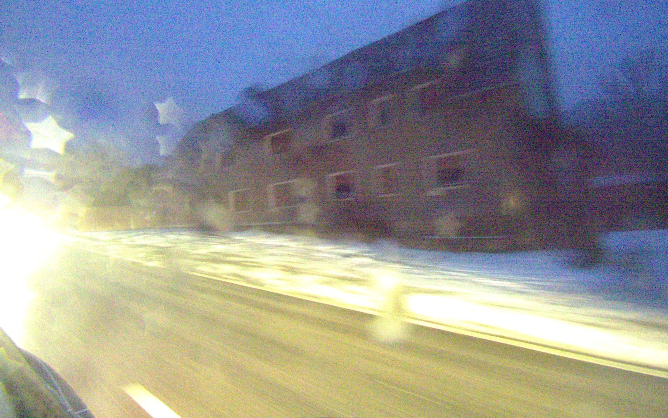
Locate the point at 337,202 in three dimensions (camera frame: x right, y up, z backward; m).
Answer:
(0.43, 0.26, -16.99)

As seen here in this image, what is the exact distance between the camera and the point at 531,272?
25.5 feet

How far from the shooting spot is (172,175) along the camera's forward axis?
27.9 metres

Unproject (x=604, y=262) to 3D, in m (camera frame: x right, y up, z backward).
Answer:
(9.77, -1.88, -12.30)

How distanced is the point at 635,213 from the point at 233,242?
37.8 m

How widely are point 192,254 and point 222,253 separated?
1.18 m

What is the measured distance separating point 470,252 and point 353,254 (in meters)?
3.88

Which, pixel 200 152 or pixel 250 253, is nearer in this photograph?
pixel 250 253

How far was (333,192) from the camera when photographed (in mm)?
17290

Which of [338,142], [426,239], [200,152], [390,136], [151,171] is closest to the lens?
[426,239]

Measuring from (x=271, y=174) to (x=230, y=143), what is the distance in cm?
477

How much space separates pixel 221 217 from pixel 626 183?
36804 mm

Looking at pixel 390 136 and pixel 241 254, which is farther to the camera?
pixel 390 136

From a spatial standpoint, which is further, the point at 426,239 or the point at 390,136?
the point at 390,136

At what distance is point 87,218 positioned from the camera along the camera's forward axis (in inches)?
1113

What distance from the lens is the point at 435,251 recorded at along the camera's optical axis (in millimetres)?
12053

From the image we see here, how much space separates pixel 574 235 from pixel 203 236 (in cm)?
1719

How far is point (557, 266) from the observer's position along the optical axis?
823 cm

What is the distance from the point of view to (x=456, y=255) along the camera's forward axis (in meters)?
10.8

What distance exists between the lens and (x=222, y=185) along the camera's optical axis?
23.6 meters

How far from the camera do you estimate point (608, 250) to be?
40.6ft

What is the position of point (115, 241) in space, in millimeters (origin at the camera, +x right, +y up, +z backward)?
(-11723, -1817, -19088)

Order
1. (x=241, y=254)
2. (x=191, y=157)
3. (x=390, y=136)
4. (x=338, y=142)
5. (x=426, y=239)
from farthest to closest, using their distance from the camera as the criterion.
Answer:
(x=191, y=157) → (x=338, y=142) → (x=390, y=136) → (x=426, y=239) → (x=241, y=254)
